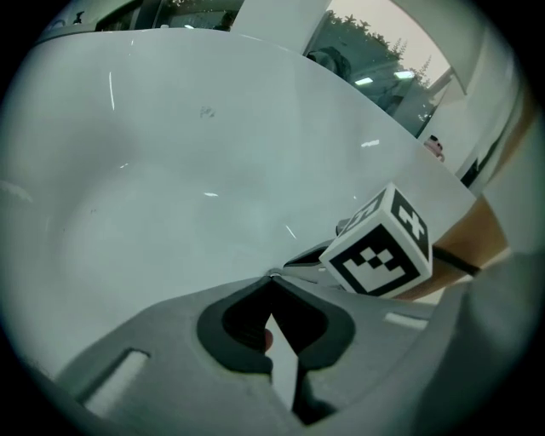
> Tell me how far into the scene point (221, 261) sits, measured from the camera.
roughly 0.352 meters
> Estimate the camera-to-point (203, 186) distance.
roughly 0.339 meters
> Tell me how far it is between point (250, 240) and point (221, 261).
roughly 0.107 meters
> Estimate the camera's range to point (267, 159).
roughly 0.314 meters
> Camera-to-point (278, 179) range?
roughly 0.336 meters
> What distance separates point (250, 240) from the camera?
roughly 0.358 meters
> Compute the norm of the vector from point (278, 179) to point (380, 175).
roughly 0.274 meters
